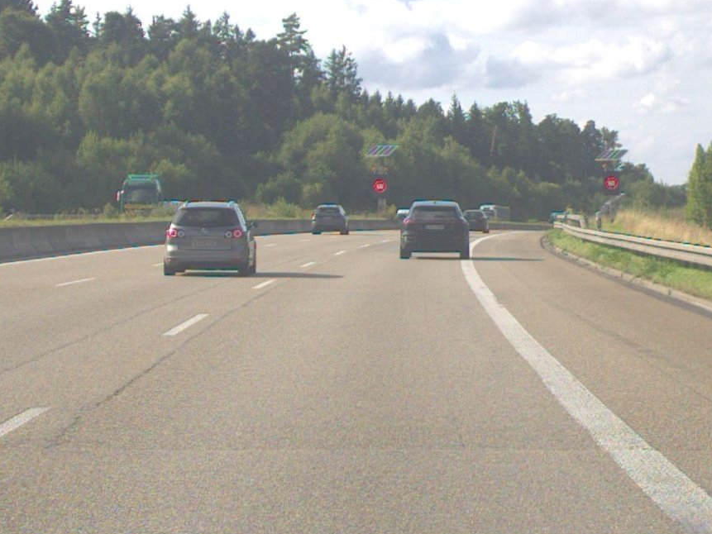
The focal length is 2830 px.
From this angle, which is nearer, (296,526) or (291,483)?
(296,526)

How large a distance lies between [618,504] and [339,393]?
331 inches

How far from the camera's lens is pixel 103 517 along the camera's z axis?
13.5 m

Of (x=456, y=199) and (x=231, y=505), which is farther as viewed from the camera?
(x=456, y=199)

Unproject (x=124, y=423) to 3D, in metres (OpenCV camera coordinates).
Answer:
(-1.56, 1.05, 19.12)

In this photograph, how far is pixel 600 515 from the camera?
13.8 metres

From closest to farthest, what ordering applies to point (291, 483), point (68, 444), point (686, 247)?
point (291, 483) → point (68, 444) → point (686, 247)

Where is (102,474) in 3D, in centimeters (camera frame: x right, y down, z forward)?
(-139, 113, 1561)

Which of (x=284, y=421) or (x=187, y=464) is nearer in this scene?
(x=187, y=464)

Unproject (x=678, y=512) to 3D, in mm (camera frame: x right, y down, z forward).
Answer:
(1563, 1182, 13733)

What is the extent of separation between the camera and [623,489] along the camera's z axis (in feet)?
48.2

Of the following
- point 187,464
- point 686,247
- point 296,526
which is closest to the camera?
point 296,526

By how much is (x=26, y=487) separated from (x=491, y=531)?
122 inches

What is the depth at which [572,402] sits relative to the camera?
21627 millimetres

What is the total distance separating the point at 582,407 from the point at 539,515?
7.13 metres

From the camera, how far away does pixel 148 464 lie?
641 inches

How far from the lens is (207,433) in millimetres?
18553

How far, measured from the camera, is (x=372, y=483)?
50.1 feet

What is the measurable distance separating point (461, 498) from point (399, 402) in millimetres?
7079

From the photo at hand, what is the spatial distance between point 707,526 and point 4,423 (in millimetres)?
6866

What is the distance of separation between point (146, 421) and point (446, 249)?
59199 millimetres

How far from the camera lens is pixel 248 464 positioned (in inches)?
645

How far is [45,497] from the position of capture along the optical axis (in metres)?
14.5
